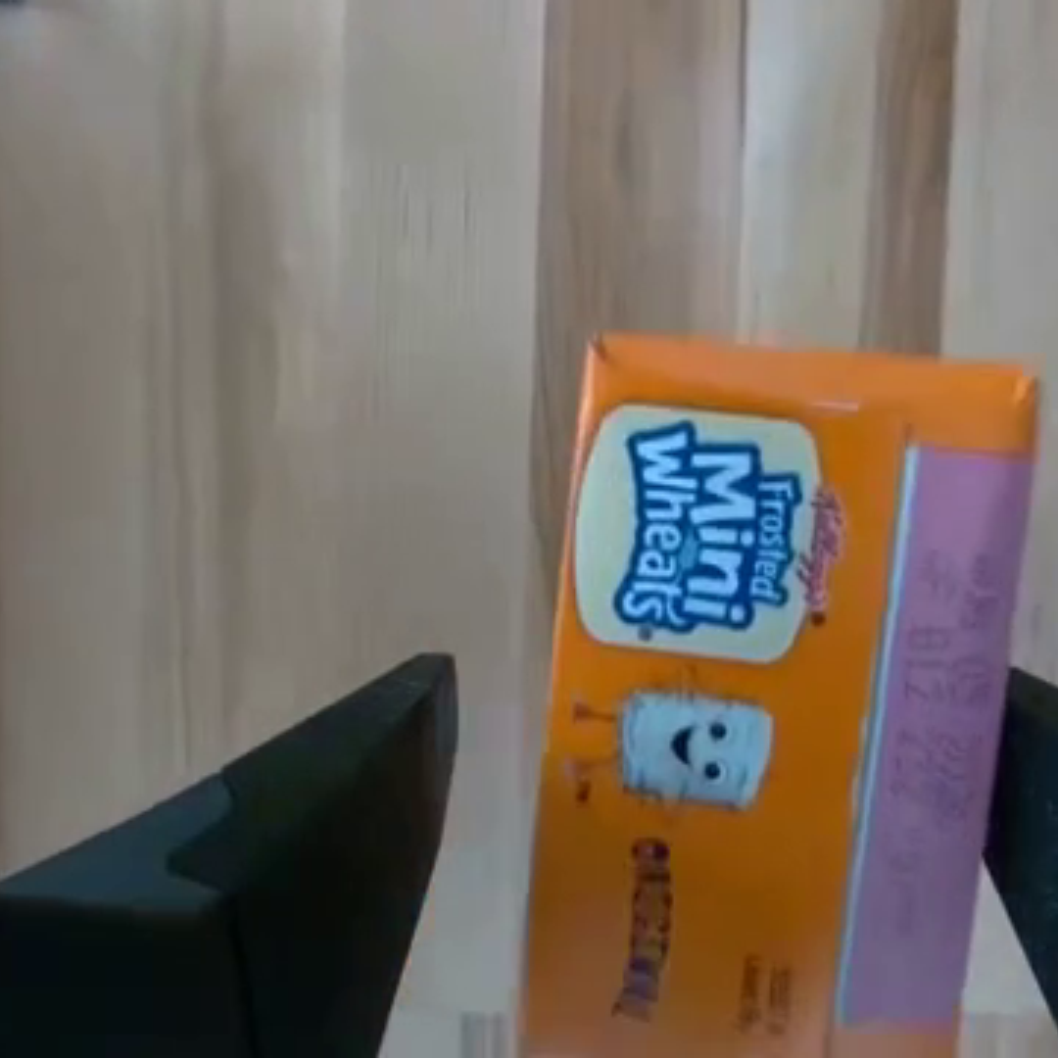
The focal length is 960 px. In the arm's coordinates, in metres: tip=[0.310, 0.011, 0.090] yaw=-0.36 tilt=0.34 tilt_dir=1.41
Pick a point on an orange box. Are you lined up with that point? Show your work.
Orange box: at (803, 480)
Where the gripper would land: (717, 703)
Gap right in the image ≈ 0.008 m
Gap up in the image ≈ 0.025 m
Image right, in the arm's axes = (cos(yaw), sin(yaw)) = (cos(-0.36), sin(-0.36)) = (0.936, -0.352)
Image up, in the arm's axes = (-sin(yaw), cos(yaw)) = (0.352, 0.936)
Move = gap right × image right + gap up × image up = 0.008 × (0.936, -0.352) + 0.025 × (0.352, 0.936) = (0.016, 0.021) m
Goal = tip + move = (0.310, 0.011) + (0.016, 0.021) = (0.326, 0.032) m
Length of the move = √(0.016² + 0.021²) = 0.026 m
Lined up (within 0.02 m)? 0.026 ≥ 0.02, so no
